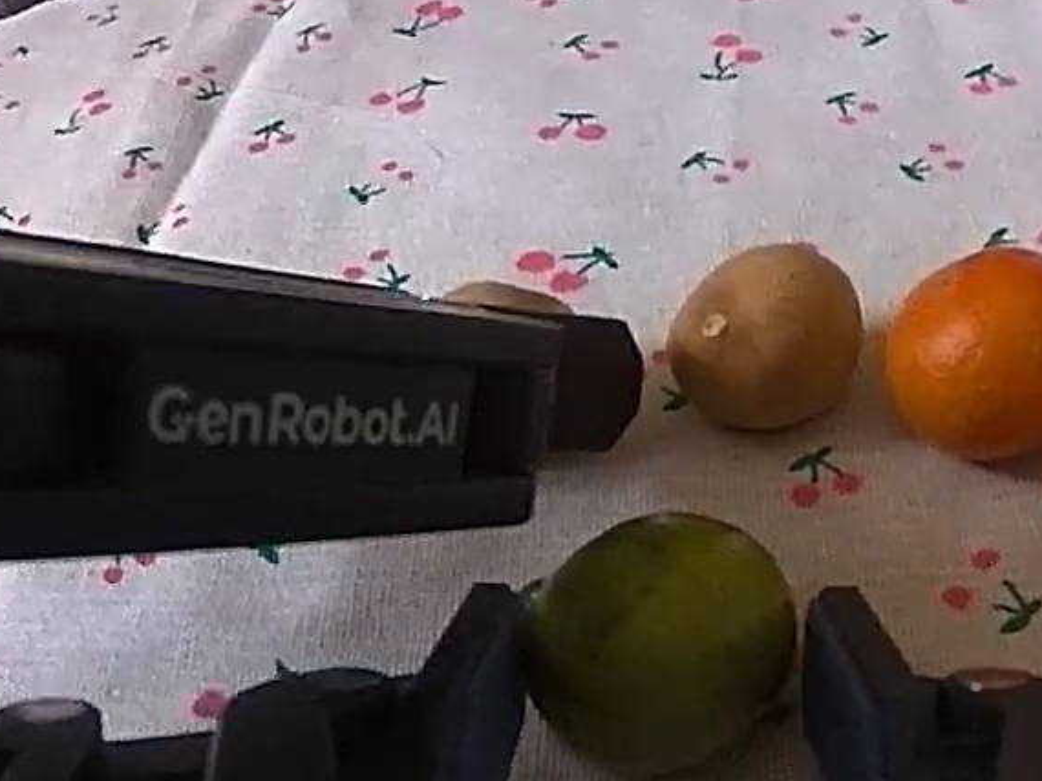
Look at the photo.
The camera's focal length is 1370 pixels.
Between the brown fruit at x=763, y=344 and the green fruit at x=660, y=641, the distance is 7.1 centimeters.
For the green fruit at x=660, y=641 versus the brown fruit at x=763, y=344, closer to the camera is the green fruit.
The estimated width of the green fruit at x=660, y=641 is 2.8 centimeters.
